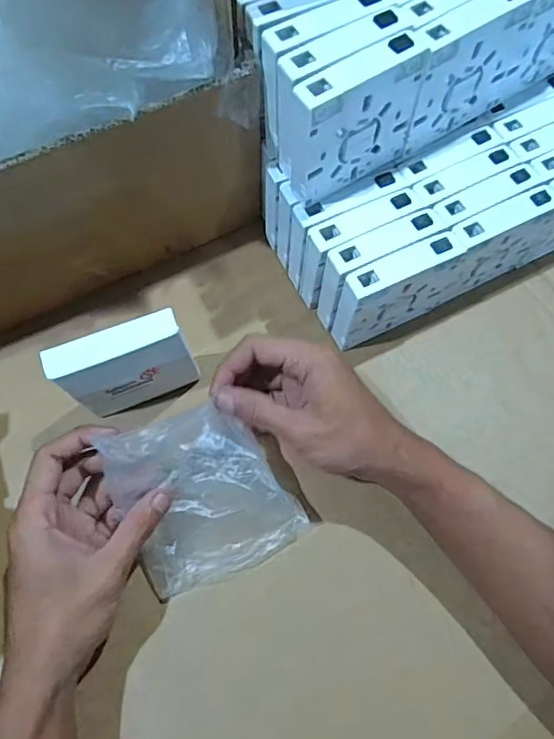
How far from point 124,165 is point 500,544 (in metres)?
0.333

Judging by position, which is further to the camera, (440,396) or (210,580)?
(440,396)

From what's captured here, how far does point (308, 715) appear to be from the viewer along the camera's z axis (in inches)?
13.15

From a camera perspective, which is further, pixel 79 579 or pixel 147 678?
pixel 147 678

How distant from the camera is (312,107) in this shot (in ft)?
0.970

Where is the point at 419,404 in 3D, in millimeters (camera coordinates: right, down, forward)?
(111, 27, 414)

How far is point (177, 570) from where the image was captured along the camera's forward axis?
0.355m

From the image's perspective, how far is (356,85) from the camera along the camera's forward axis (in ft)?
0.992

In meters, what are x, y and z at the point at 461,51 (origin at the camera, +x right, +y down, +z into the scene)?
(0.115, -0.198, 0.330)

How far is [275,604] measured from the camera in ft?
1.169

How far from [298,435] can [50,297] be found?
239 millimetres

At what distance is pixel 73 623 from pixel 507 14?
0.441m

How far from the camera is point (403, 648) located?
350 millimetres

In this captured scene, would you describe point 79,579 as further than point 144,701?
No

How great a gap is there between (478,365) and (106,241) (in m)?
0.306

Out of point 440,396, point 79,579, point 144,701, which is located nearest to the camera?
point 79,579

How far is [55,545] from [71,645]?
0.179ft

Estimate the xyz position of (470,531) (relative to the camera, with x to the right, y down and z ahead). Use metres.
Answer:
(0.117, 0.098, 0.321)

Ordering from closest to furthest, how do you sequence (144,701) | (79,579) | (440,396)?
(79,579), (144,701), (440,396)

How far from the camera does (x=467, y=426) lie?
1.361 feet

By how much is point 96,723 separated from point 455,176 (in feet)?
1.430

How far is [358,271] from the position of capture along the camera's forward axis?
35.4 cm

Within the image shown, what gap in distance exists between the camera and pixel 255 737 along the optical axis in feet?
1.083
